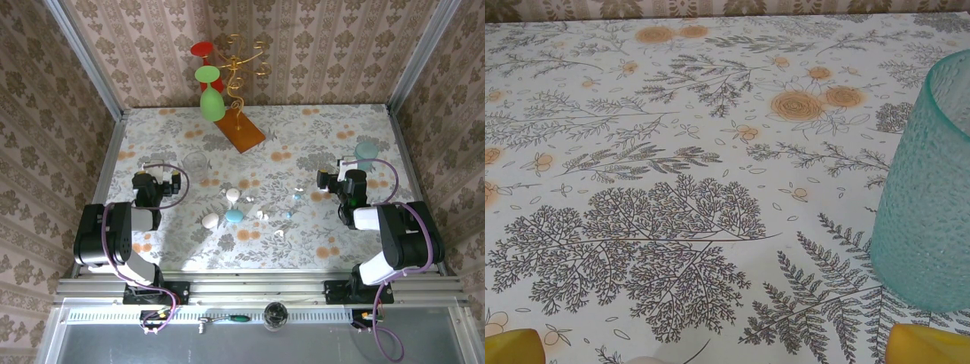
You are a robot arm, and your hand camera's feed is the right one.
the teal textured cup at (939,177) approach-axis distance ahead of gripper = 3.6 cm
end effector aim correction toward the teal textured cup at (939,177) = right 7.4 cm / up 3.5 cm
